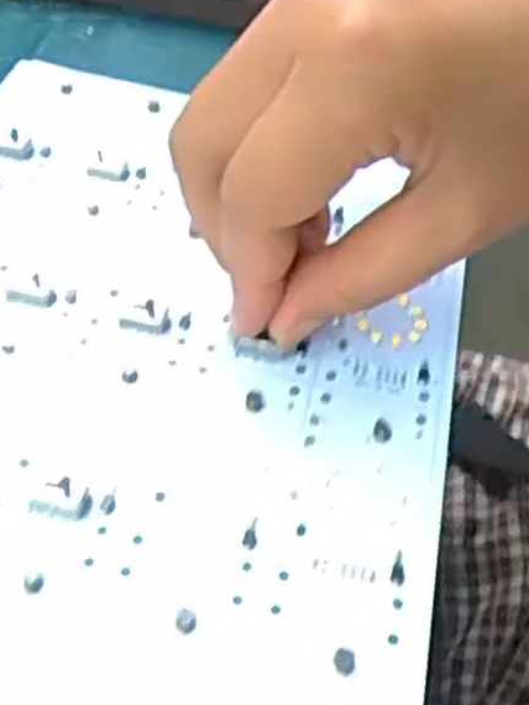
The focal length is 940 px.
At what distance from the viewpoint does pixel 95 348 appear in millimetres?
243

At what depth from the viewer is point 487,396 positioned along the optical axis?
406 mm

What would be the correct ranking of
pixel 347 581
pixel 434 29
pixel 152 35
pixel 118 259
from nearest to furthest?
1. pixel 434 29
2. pixel 347 581
3. pixel 118 259
4. pixel 152 35

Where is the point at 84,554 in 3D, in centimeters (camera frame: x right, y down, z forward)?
(-3.8, 4.2, 20.1)

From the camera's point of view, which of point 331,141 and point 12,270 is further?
point 12,270

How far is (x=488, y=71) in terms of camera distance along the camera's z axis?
0.185m

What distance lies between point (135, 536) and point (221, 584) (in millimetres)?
22

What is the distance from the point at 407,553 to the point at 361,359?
5.9cm

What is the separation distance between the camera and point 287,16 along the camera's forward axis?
19.5 cm

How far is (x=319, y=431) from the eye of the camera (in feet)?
0.754

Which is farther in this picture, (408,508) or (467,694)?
(467,694)

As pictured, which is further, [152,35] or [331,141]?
[152,35]

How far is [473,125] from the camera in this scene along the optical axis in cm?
19.0

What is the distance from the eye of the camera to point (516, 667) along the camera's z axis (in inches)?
13.06

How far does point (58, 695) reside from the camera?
0.588 feet

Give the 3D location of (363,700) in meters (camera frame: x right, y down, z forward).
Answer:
(0.019, 0.065, 0.184)

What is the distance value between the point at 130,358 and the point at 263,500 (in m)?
0.054

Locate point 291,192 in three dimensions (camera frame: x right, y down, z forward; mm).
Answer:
(6, -34, 198)

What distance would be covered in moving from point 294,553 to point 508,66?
11.0cm

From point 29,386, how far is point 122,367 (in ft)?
0.077

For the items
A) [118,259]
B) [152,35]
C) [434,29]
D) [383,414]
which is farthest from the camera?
[152,35]

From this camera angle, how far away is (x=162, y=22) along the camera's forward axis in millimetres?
431

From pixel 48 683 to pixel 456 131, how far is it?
0.438ft
